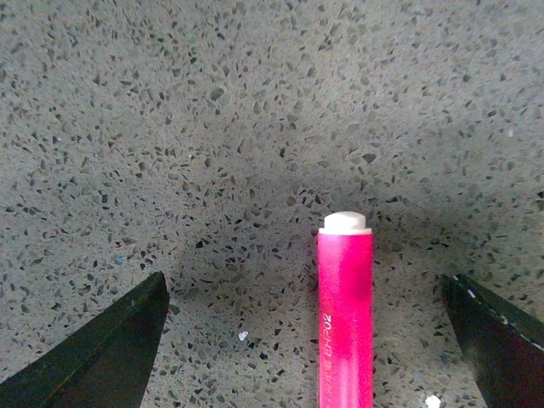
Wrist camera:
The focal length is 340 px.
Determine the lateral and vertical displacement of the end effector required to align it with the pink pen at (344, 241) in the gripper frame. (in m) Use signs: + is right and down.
+0.011, -0.017
